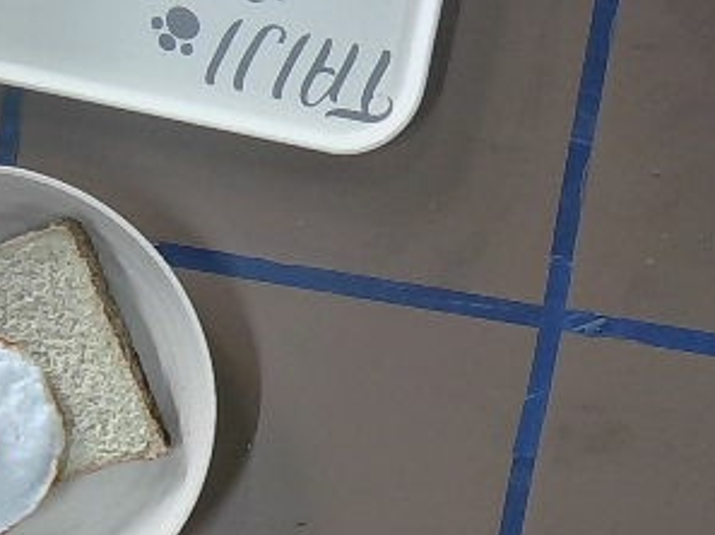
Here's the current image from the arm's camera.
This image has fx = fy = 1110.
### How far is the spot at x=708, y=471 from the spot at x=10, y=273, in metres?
0.31 metres

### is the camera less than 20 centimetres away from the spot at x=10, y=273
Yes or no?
no

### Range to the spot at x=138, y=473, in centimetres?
50 centimetres

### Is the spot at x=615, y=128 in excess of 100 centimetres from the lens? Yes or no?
no

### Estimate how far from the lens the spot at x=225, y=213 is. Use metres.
0.49 metres

